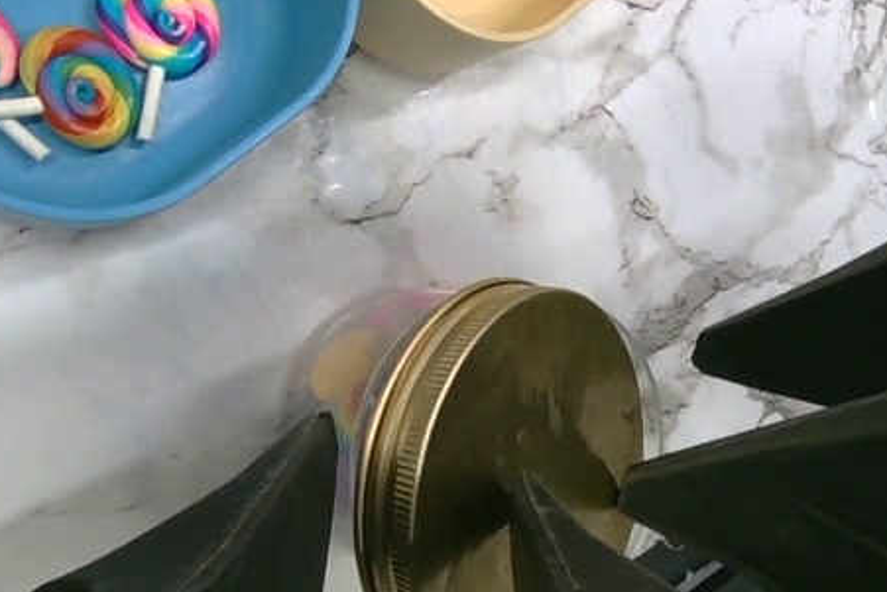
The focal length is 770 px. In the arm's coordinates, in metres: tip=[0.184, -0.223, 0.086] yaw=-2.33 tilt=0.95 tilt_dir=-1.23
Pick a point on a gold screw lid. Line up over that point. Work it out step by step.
Gold screw lid: at (512, 382)
Where the gripper would land: (416, 494)
Error right in the image ≈ 0.014 m
Error up in the image ≈ 0.022 m
Image right, in the arm's axes = (cos(yaw), sin(yaw)) = (cos(-2.33), sin(-2.33)) = (-0.688, -0.725)
Image up, in the arm's axes = (-sin(yaw), cos(yaw)) = (0.725, -0.688)
Move = error right × image right + error up × image up = 0.014 × (-0.688, -0.725) + 0.022 × (0.725, -0.688) = (0.006, -0.025) m
New position = tip + move = (0.184, -0.223) + (0.006, -0.025) = (0.190, -0.248) m
Length of the move = √(0.006² + (-0.025)²) = 0.026 m
Lined up to begin with (within 0.02 m)? 0.026 ≥ 0.02, so no
